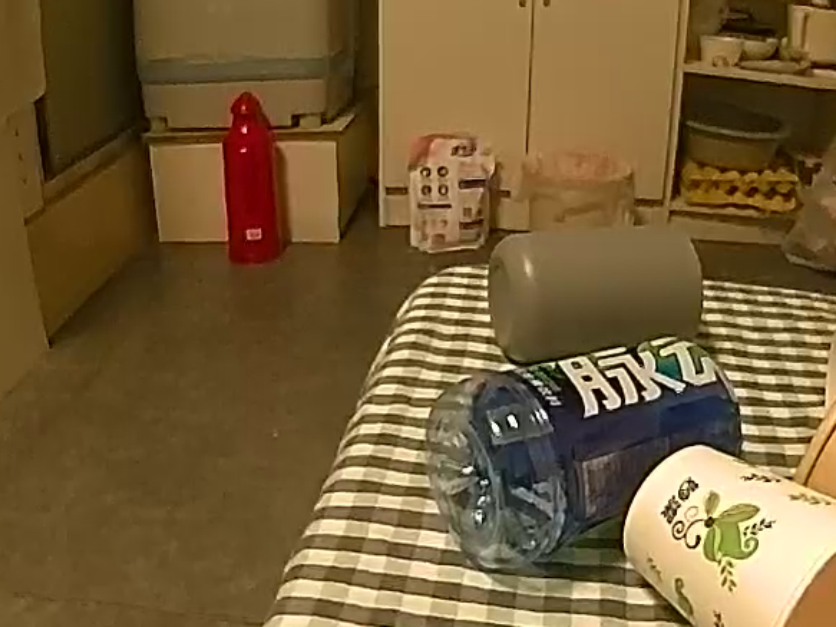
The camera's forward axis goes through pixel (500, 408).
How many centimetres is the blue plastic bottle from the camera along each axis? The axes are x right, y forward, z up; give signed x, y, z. (2.4, 29.9, -0.8)
